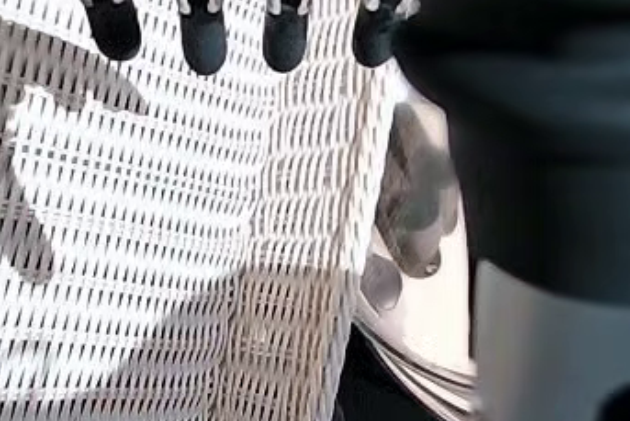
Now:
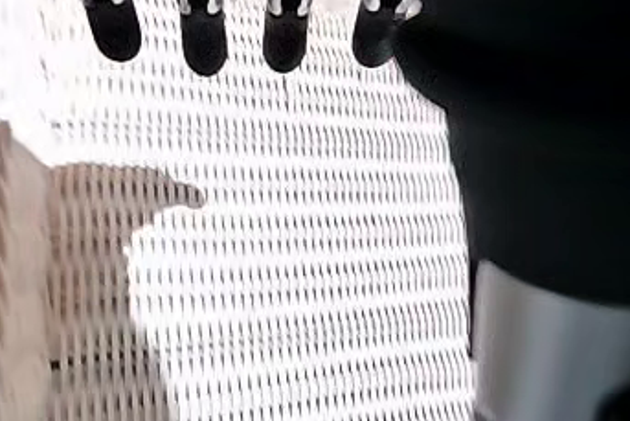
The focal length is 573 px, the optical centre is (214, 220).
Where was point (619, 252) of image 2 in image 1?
on the gripper
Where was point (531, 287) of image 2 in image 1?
on the gripper
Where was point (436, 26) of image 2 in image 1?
on the gripper
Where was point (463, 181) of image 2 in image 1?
on the gripper
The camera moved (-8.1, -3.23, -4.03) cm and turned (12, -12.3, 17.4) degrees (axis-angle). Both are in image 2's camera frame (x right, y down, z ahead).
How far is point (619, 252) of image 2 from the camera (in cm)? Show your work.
Match in image 1: it moves with the camera, so can't triangulate
Estimated depth ≈ 6.5 cm
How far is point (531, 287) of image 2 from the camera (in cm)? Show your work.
Match in image 1: it moves with the camera, so can't triangulate
Estimated depth ≈ 7.4 cm
